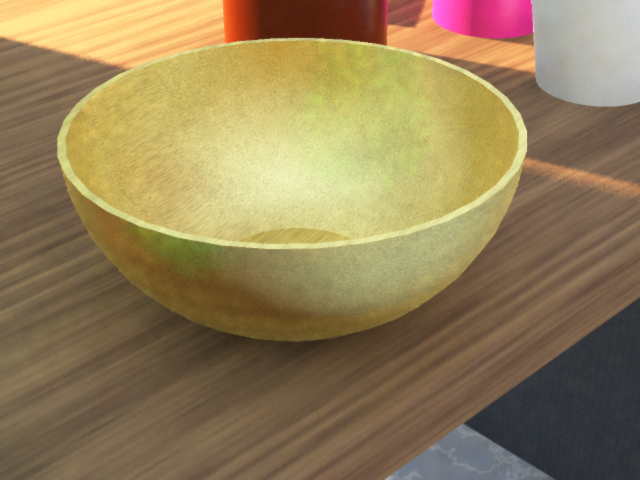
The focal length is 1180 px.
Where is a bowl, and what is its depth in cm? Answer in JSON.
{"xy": [292, 181], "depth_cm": 52.0}
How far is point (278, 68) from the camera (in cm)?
51.9
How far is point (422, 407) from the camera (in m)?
0.421
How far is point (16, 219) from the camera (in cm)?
52.2
